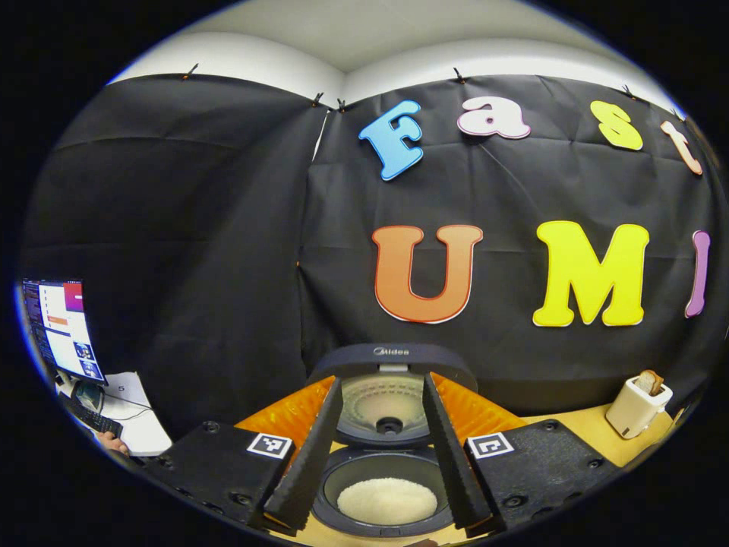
Any idea how far pixel (228, 431) is from pixel (291, 312)? (Unit: meters) Answer in JSON.
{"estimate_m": 0.761}
Let me know whether pixel (249, 277) is farther from the camera than 0.37m. Answer in JSON.
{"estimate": true}
How far is pixel (255, 399) from where the picture was taken? (Unit: meters) Answer in JSON.
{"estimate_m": 0.695}
